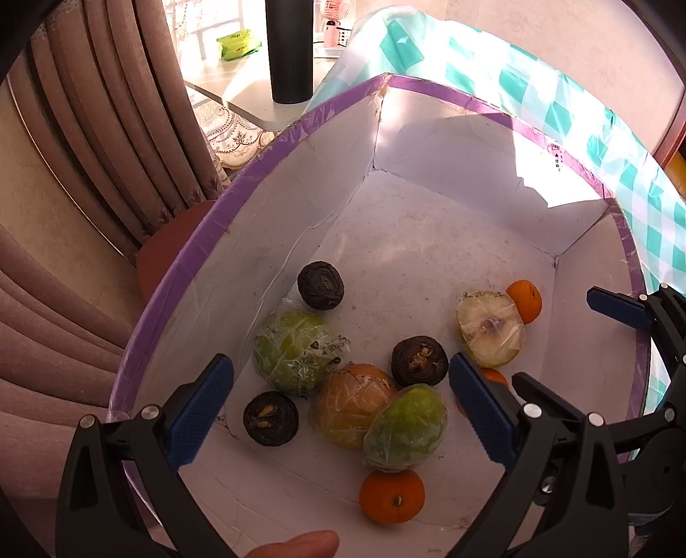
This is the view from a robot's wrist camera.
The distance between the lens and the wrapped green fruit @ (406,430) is 4.8 inches.
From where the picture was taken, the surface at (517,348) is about 6.4 inches away.
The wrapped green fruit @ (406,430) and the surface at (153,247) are 26.3 inches apart.
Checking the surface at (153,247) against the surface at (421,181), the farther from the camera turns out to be the surface at (153,247).
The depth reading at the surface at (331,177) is 7.8 inches.
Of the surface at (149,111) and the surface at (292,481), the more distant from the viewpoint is the surface at (149,111).
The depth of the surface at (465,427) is 6.6 inches.
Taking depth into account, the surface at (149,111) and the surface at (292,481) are 26.4 inches apart.
